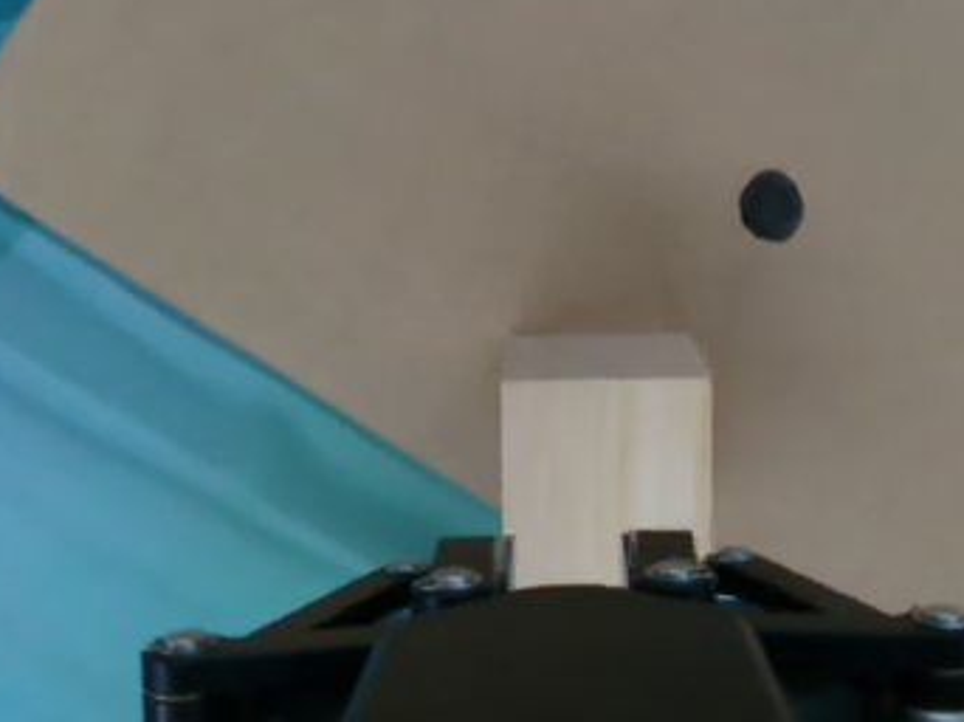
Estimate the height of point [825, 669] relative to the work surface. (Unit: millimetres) 278 mm
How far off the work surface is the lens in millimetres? 404 mm
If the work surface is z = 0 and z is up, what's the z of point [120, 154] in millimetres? 0 mm
